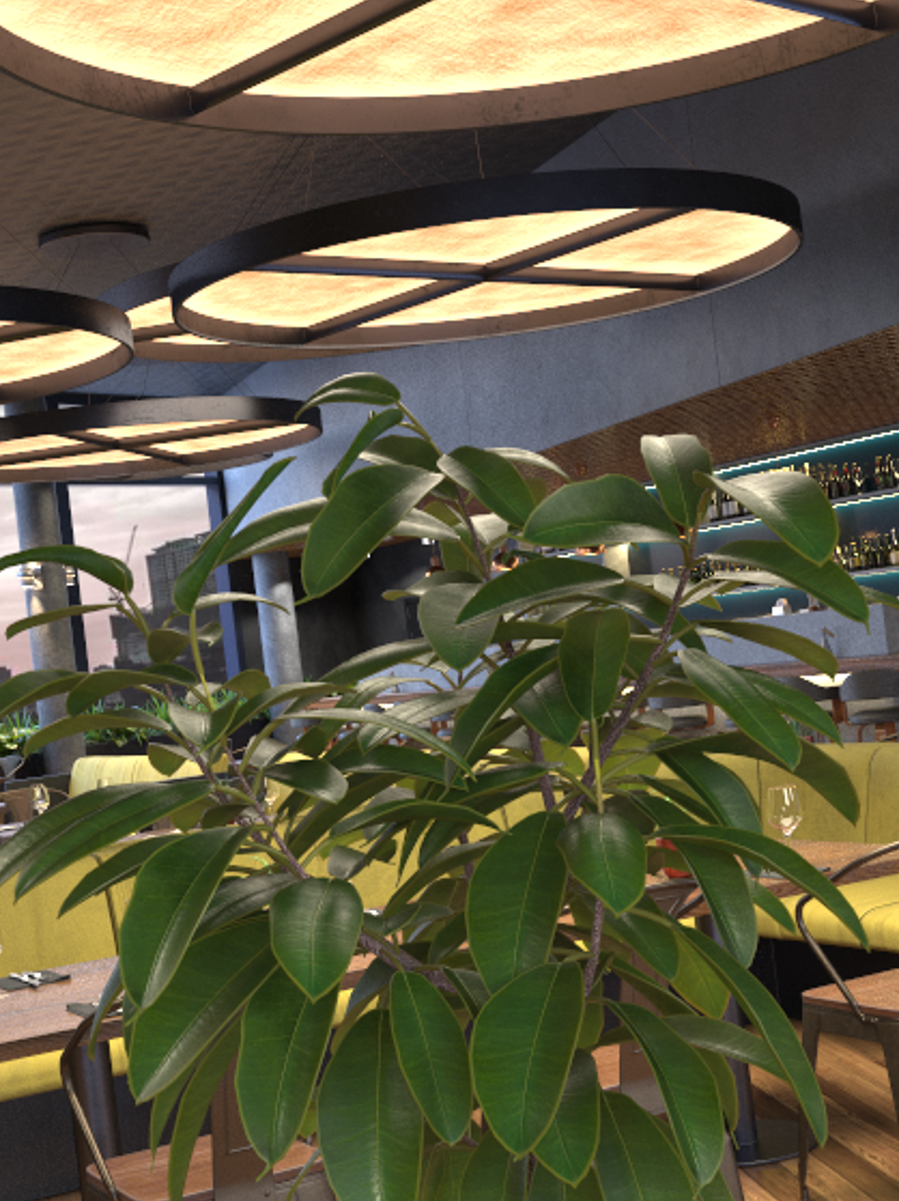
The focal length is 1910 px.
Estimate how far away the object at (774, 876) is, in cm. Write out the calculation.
Opposite edges: (746, 869), (824, 876)
Actual size ≈ 20.3 cm
Size in pixels = √((824 − 746)² + (876 − 869)²) = 78 px
Distance from the camera = focal length × actual size / size in pixels = 1910 × 20.3 / 78 = 497.1 cm
